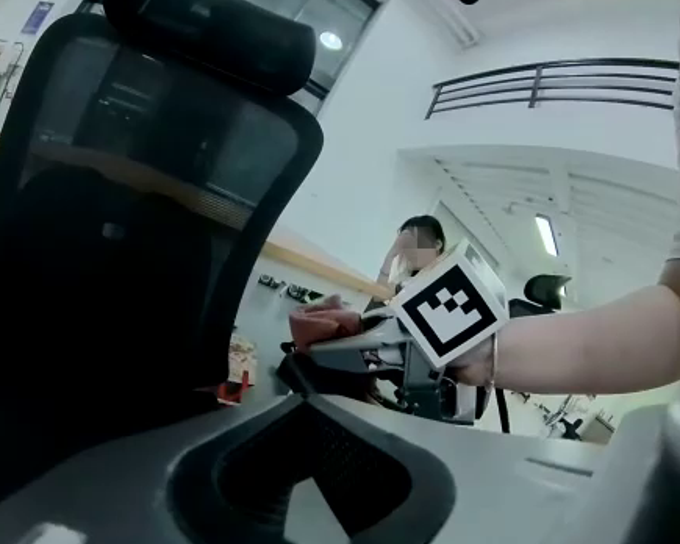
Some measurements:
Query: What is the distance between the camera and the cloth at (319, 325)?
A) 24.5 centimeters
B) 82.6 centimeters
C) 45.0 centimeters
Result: A
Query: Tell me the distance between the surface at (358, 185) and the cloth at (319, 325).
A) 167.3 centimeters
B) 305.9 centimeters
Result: B
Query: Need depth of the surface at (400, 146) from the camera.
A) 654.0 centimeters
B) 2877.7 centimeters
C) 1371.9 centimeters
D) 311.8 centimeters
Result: D
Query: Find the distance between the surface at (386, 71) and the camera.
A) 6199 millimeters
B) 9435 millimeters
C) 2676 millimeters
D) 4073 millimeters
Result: C
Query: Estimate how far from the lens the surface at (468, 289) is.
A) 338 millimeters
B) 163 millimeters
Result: B
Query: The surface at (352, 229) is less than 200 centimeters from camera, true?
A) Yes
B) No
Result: B
